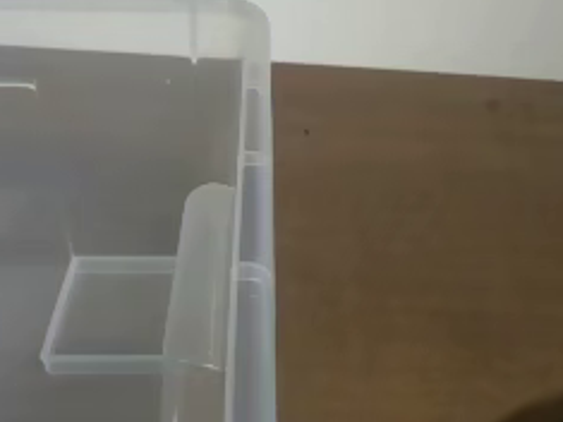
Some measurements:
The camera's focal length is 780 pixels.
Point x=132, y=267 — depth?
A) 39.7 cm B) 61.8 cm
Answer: A
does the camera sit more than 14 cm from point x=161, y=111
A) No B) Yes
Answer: B
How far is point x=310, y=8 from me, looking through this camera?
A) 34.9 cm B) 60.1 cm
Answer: B
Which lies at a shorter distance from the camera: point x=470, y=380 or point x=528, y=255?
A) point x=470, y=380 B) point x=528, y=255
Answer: A
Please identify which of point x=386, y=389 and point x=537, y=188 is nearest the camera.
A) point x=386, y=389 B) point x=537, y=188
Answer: A
